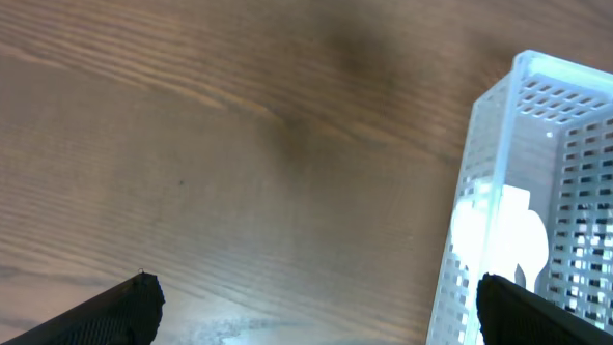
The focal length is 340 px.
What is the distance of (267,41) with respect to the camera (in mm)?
351

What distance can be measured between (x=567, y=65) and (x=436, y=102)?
0.379 ft

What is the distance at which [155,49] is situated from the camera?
342 millimetres

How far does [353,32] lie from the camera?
14.12 inches

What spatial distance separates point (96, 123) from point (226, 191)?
0.462ft

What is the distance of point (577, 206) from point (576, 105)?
0.318 ft

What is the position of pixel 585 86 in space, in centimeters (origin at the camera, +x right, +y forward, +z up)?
(24.1, 28.2, 7.4)

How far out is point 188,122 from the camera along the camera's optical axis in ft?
1.092

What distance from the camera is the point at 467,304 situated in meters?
0.262

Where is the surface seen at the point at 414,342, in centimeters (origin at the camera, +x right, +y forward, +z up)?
(10.3, 31.5, -16.2)

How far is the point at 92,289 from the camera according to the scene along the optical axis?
1.001 ft

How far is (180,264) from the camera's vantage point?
1.026 feet

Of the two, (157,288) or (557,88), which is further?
(557,88)

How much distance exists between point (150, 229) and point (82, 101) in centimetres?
14.3

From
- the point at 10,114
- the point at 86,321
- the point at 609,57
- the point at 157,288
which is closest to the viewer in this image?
the point at 86,321

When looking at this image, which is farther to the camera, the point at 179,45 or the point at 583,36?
the point at 583,36

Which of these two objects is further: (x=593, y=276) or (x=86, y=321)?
(x=593, y=276)

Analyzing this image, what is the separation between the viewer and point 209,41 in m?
0.346

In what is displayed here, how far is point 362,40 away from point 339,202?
174 millimetres

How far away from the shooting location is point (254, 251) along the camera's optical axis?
319 mm

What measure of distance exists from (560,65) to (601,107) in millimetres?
77

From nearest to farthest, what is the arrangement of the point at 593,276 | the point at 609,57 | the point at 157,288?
the point at 157,288
the point at 593,276
the point at 609,57

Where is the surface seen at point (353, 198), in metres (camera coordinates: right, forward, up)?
(0.046, 0.332, -0.026)
